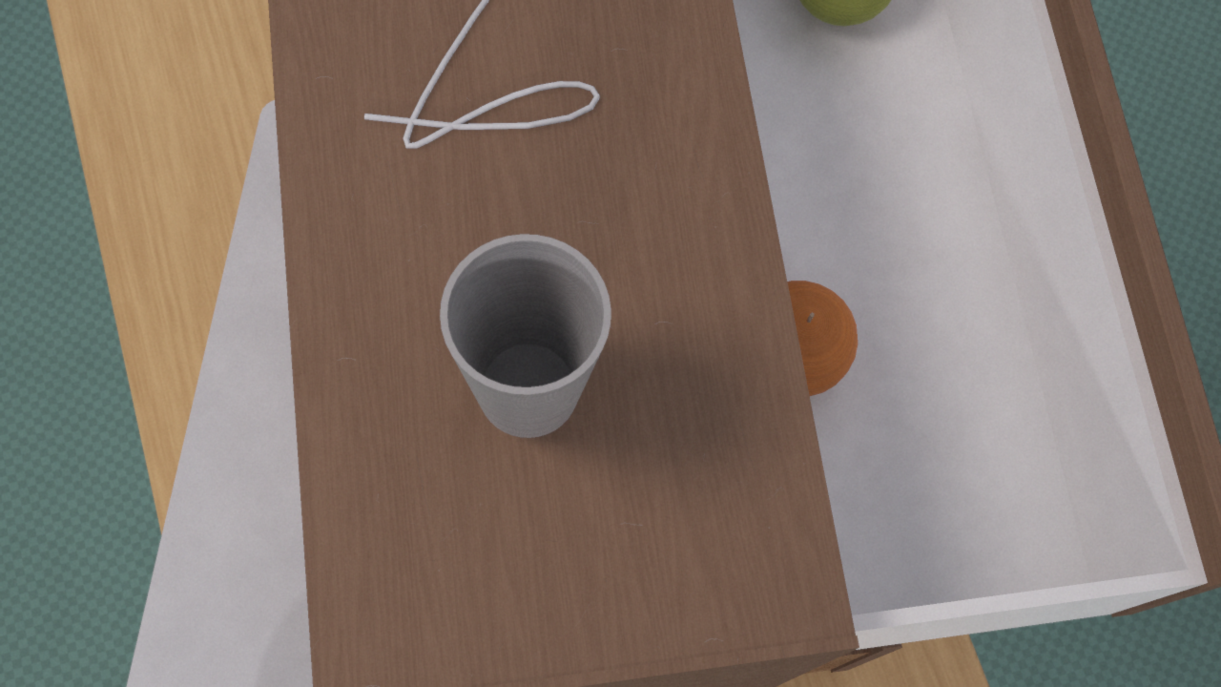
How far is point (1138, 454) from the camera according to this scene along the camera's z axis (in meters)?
0.715

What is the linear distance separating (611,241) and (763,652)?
0.217m

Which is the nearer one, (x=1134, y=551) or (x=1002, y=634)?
(x=1134, y=551)

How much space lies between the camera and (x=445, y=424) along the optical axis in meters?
0.644

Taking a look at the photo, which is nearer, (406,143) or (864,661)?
(406,143)

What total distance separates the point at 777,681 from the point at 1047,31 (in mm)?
415

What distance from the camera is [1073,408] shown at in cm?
78.9

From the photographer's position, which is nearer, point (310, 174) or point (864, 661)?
point (310, 174)

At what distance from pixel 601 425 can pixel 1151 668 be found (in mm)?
1488

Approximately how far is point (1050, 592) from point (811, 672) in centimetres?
28.5

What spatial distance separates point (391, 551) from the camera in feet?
2.042

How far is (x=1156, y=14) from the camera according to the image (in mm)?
2207

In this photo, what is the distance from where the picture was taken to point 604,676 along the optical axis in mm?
608

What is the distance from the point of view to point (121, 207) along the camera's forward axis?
3.349ft

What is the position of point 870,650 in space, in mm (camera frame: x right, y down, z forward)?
(160, 188, 812)

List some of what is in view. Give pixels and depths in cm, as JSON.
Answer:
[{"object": "cup", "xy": [526, 329], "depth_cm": 63.9}]

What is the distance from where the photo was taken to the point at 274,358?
0.987 metres

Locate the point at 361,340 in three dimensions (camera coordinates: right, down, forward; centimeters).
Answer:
(-12.4, -0.2, 65.5)
